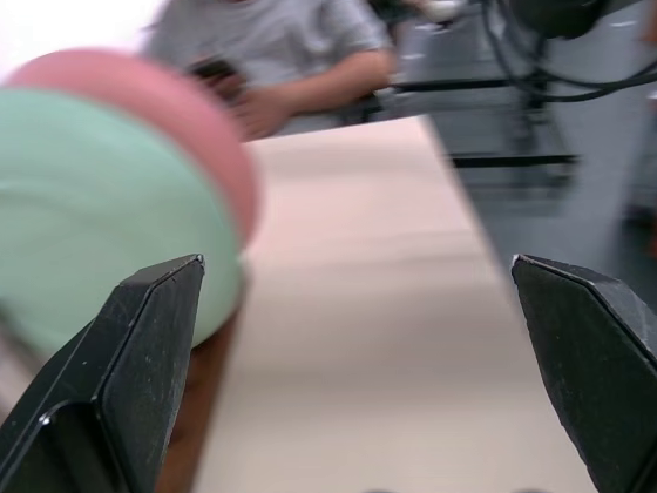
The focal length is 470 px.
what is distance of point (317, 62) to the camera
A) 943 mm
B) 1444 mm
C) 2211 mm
A)
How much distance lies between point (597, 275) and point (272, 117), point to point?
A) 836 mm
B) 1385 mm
A)
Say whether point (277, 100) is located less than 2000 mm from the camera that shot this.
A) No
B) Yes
B)
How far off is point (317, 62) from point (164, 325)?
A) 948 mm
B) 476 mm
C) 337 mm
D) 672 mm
A)
